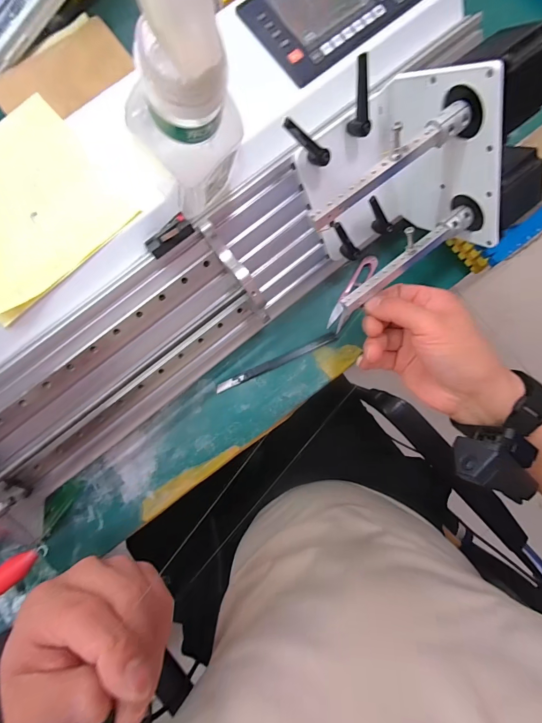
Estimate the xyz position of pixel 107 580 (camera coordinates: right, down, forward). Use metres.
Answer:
(-0.092, 0.124, 0.196)

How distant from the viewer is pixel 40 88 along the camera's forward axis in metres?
0.52

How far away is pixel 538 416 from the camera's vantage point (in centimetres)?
26.1

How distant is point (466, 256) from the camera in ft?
1.35

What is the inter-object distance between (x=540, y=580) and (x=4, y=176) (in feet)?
2.65

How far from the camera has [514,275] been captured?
1448 mm

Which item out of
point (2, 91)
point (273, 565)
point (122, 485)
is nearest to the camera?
point (273, 565)

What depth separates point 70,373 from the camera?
1.003ft

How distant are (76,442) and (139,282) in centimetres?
17.8

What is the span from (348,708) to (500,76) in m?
0.40

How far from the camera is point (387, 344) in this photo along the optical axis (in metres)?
0.31

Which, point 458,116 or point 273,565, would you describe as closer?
point 458,116

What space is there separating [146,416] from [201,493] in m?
0.22

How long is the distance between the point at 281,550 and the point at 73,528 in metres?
0.25

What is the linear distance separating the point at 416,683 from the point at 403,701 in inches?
0.52

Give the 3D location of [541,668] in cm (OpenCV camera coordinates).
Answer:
(15.9, 18.0, 19.8)

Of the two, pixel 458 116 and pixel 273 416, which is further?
pixel 273 416

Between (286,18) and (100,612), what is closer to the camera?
(100,612)

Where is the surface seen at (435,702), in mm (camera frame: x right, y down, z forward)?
(89, 183, 183)

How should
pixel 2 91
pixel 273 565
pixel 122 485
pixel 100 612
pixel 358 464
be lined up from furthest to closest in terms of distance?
pixel 358 464, pixel 2 91, pixel 122 485, pixel 273 565, pixel 100 612

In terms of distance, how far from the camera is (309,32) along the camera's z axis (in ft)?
1.01

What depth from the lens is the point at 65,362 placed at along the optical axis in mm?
299

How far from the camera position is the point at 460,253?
16.61 inches
